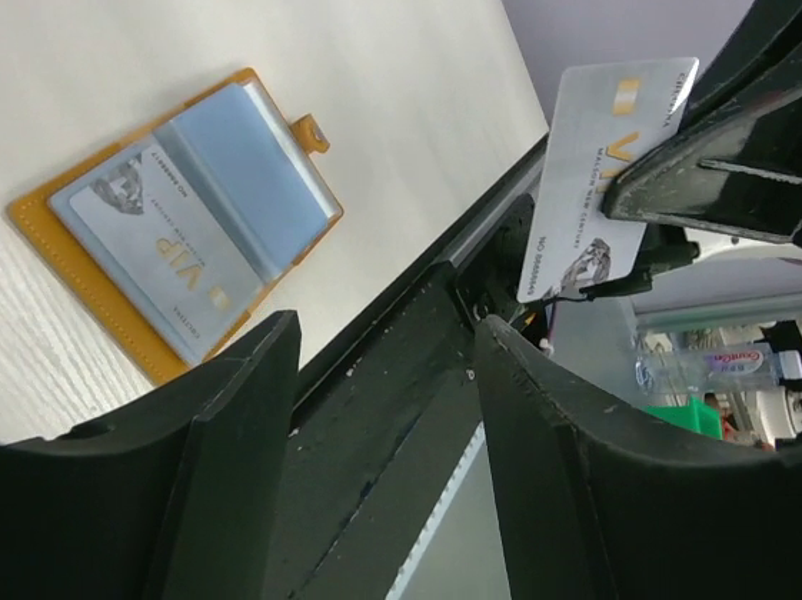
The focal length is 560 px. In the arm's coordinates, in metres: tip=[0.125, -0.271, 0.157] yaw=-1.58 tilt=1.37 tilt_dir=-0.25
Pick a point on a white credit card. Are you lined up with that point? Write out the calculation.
White credit card: at (616, 110)
Where the gripper would land if lowered straight down: (129, 384)
Error right in the image: about 0.046 m
Error up in the image: about 0.070 m
Image right, in the arm's axes = (cos(yaw), sin(yaw)) = (cos(-1.58), sin(-1.58)) = (-0.009, -1.000)
Image up, in the arm's axes = (-sin(yaw), cos(yaw)) = (1.000, -0.009)
Move = error right * image right + error up * image up = 0.046 * (-0.009, -1.000) + 0.070 * (1.000, -0.009) = (0.070, -0.047) m
New position = tip + move = (0.125, -0.271) + (0.070, -0.047) = (0.195, -0.318) m
Distance to move = sqrt(0.070^2 + (-0.047)^2) = 0.084 m
Lined up (within 0.02 m)? 0.084 >= 0.02, so no
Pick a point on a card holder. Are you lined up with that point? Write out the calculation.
Card holder: at (228, 142)
Where the gripper would land if lowered straight down: (129, 384)
Error right in the image: about 0.022 m
Error up in the image: about 0.126 m
Image right, in the arm's axes = (cos(yaw), sin(yaw)) = (cos(-1.58), sin(-1.58)) = (-0.009, -1.000)
Image up, in the arm's axes = (-sin(yaw), cos(yaw)) = (1.000, -0.009)
Move = error right * image right + error up * image up = 0.022 * (-0.009, -1.000) + 0.126 * (1.000, -0.009) = (0.126, -0.023) m
New position = tip + move = (0.125, -0.271) + (0.126, -0.023) = (0.251, -0.294) m
Distance to move = sqrt(0.126^2 + (-0.023)^2) = 0.128 m
Lined up (within 0.02 m)? 0.128 >= 0.02, so no
